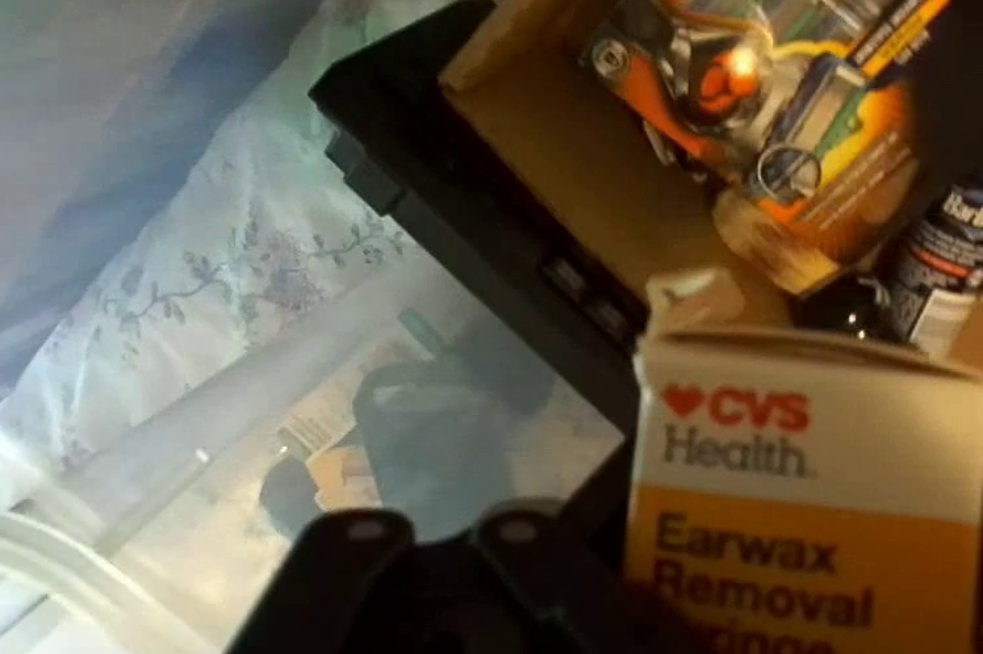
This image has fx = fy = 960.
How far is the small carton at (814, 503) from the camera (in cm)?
12.7
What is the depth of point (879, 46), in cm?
30.7
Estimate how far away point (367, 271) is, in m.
0.47
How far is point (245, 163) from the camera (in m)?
0.48
